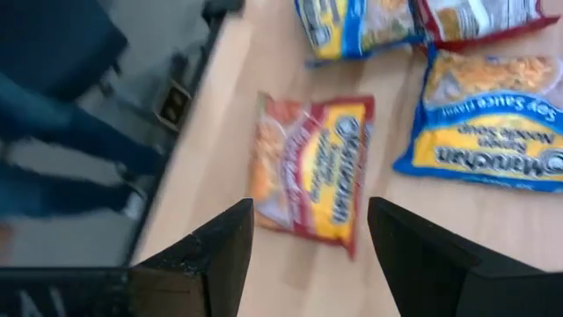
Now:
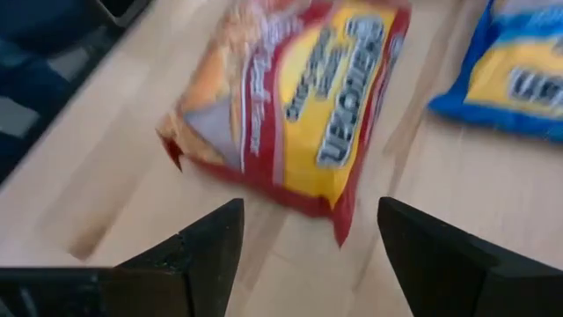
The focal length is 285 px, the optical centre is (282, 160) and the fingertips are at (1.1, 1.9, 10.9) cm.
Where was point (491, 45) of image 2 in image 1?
[423, 128]
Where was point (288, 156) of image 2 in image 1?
[315, 221]
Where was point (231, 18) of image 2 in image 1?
[262, 134]
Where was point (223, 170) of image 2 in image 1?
[280, 231]
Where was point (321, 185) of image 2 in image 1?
[336, 232]
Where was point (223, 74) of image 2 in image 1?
[269, 177]
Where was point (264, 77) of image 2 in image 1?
[293, 176]
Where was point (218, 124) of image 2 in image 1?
[273, 209]
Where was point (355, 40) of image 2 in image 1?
[341, 139]
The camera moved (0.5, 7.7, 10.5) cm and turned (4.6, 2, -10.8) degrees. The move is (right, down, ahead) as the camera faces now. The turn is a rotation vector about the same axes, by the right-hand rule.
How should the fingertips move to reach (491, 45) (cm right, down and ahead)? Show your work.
Same point in image 1: (423, 128)
Lens distortion: small
Without the rotation = (423, 128) rotated by (-4.6, -2, 10.8) degrees = (412, 177)
Disparity in y = 177 - 45 = 132 px
Pixels from centre = 177 - 160 = 17 px
Depth = (focal length × move down - pixels from centre × move ahead) / disparity = (285 × 7.7 - 17 × 10.5) / 132 = (2194.5 - 178.5) / 132 = 2016 / 132 = 15.3 cm
Right of the camera ≈ 11.4 cm
Down from the camera ≈ -6.2 cm
Offset = (right, down, depth) - fingertips = (11.4, -6.2, 15.3) - (1.1, 1.9, 10.9) = (10.3, -8.1, 4.4) cm
Is that point where the fingertips would close? no
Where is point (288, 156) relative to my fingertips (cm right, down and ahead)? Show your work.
Same point in image 1: (315, 221)
Lens distortion: small
Without the rotation = (315, 221) rotated by (-4.6, -2, 10.8) degrees = (291, 249)
Disparity in y = 249 - 156 = 93 px
Pixels from centre = 249 - 160 = 89 px
Depth = (focal length × move down - pixels from centre × move ahead) / disparity = (285 × 7.7 - 89 × 10.5) / 93 = (2194.5 - 934.5) / 93 = 1260 / 93 = 13.5 cm
Right of the camera = (x - centre x) × depth / focal length = (288 - 282) × 13.5 / 285 = 0.3 cm
Down from the camera = (y - centre y) × depth / focal length = (156 - 160) × 13.5 / 285 = -0.2 cm
Offset = (right, down, depth) - fingertips = (0.3, -0.2, 13.5) - (1.1, 1.9, 10.9) = (-0.8, -2.1, 2.6) cm
Is that point where the fingertips would close? no
